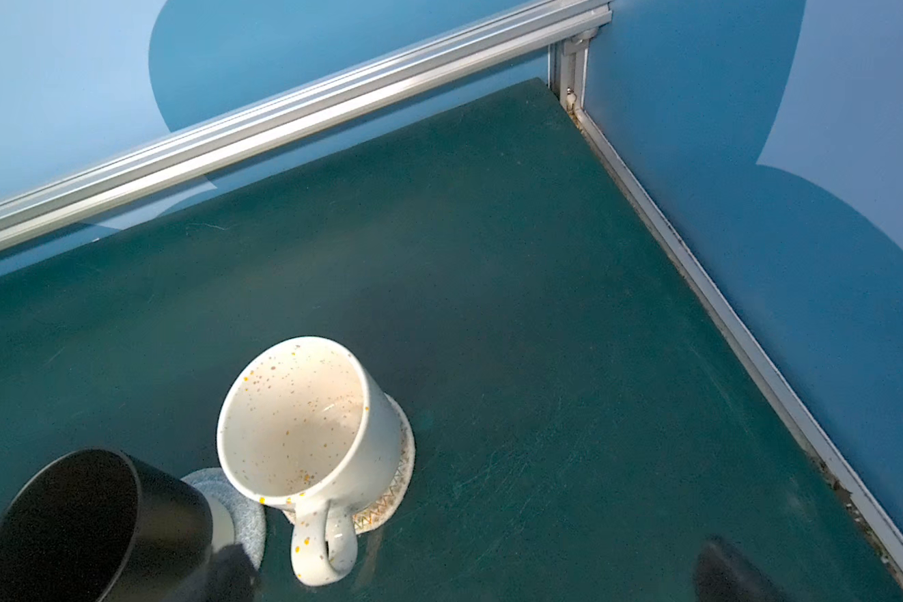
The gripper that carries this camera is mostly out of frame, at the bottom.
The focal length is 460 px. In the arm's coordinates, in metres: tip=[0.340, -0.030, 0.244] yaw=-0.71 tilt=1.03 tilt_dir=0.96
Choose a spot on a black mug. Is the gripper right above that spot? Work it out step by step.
Black mug: at (101, 536)
Where the gripper would land: (514, 595)
Offset right in the picture ≈ -0.259 m
Offset up in the picture ≈ 0.031 m
Picture right, in the arm's axes = (cos(yaw), sin(yaw)) = (cos(-0.71), sin(-0.71)) = (0.758, -0.652)
Picture up, in the arm's axes = (-sin(yaw), cos(yaw)) = (0.652, 0.758)
Move = offset right * picture right + offset up * picture up = -0.259 * (0.758, -0.652) + 0.031 * (0.652, 0.758) = (-0.176, 0.192) m
Goal = tip + move = (0.340, -0.030) + (-0.176, 0.192) = (0.164, 0.162) m
Distance to move = sqrt((-0.176)^2 + 0.192^2) = 0.260 m
Lined up (within 0.02 m)? 0.260 >= 0.02, so no
